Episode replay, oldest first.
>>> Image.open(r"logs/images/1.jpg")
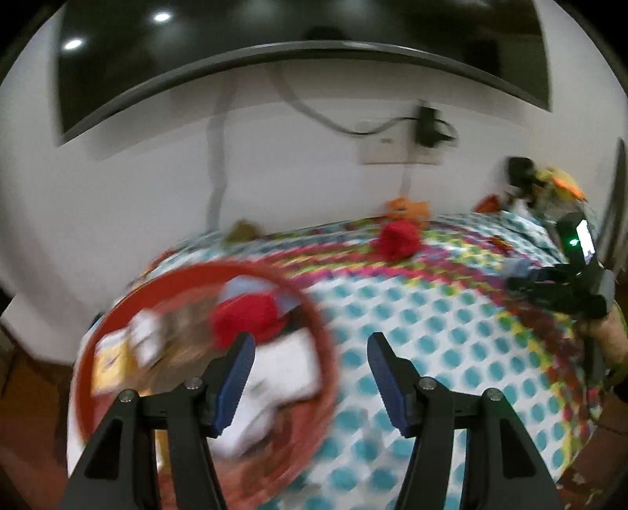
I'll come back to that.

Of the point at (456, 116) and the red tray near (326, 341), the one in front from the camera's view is the red tray near (326, 341).
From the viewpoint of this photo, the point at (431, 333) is 24.4 centimetres away.
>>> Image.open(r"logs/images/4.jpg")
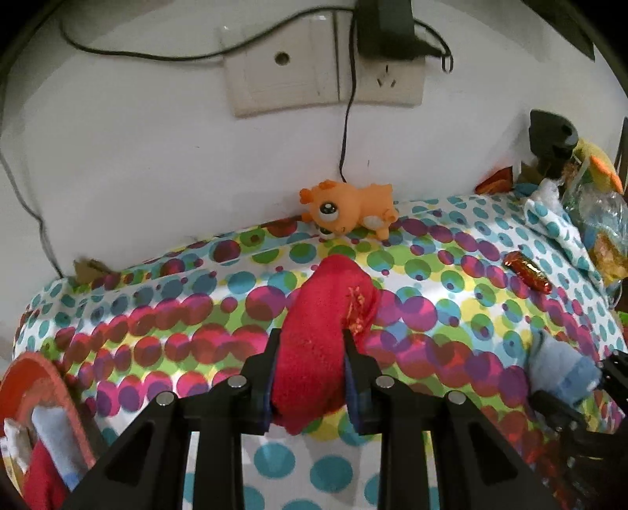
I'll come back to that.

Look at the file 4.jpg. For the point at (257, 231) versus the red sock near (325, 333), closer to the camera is the red sock near (325, 333).
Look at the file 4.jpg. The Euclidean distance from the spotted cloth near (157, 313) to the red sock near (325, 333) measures 16.6 centimetres.
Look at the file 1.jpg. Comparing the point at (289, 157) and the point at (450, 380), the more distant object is the point at (289, 157).
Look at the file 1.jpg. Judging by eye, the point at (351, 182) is 40.9 centimetres from the camera.
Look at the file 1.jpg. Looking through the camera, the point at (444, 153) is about 37.8 centimetres away.
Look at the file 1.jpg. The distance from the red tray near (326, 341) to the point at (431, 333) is 12.9 centimetres.
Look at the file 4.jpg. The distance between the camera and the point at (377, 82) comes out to 14.7 centimetres.
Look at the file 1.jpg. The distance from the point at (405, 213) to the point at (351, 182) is 11.2 centimetres.
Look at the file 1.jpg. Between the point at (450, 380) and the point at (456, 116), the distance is 45.5 centimetres.
